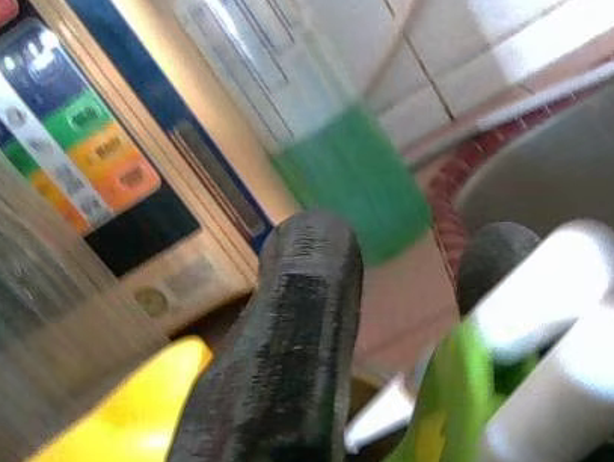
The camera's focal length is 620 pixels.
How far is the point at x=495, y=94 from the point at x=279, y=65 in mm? 247
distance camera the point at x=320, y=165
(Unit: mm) 311
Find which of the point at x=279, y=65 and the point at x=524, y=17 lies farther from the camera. point at x=524, y=17
